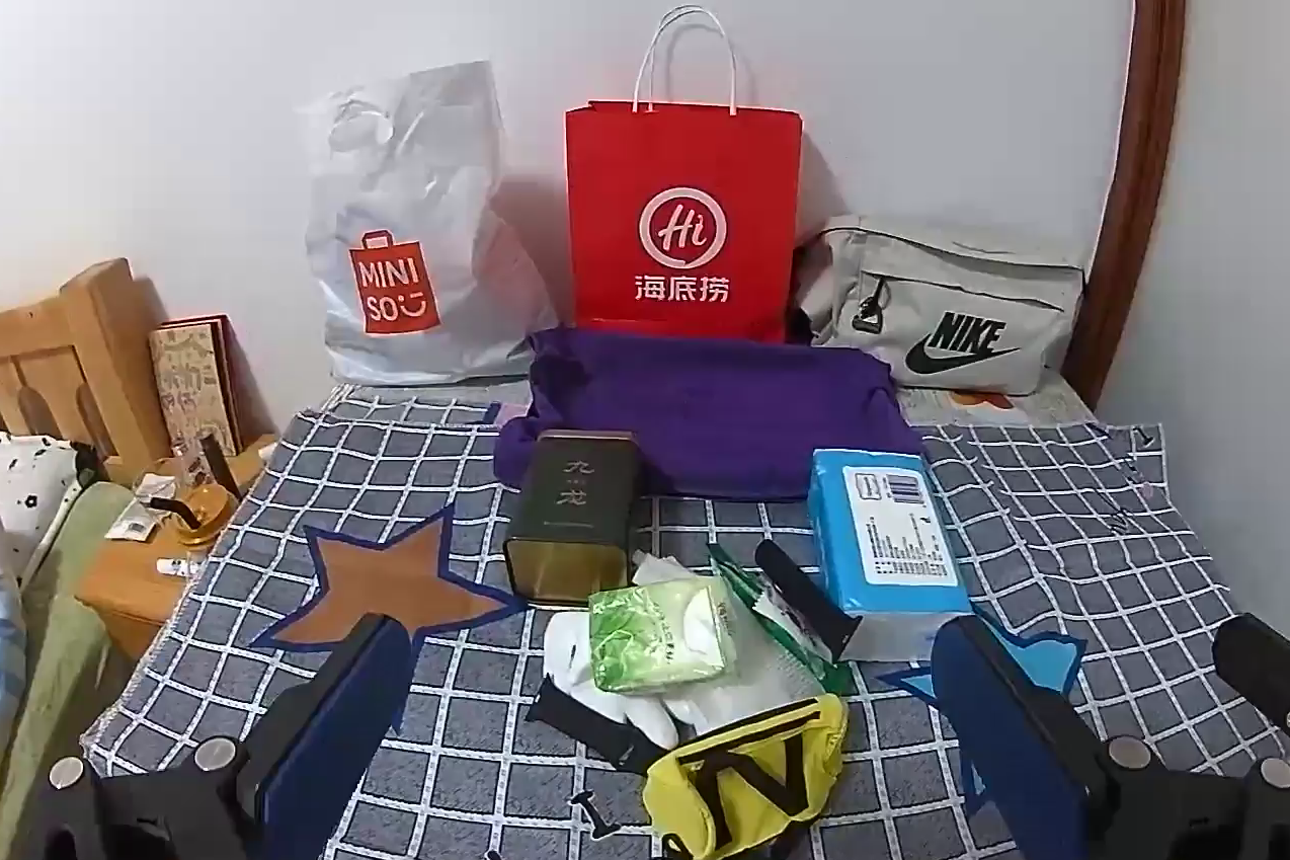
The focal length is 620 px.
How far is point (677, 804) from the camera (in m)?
0.26
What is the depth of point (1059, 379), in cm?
72.1
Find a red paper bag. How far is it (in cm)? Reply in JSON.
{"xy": [680, 193], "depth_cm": 56.8}
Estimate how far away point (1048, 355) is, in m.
0.65
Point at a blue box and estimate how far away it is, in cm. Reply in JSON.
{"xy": [888, 568], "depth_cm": 36.8}
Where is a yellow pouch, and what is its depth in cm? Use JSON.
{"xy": [725, 792], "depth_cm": 27.7}
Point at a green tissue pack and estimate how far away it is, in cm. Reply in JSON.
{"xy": [652, 636], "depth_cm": 31.2}
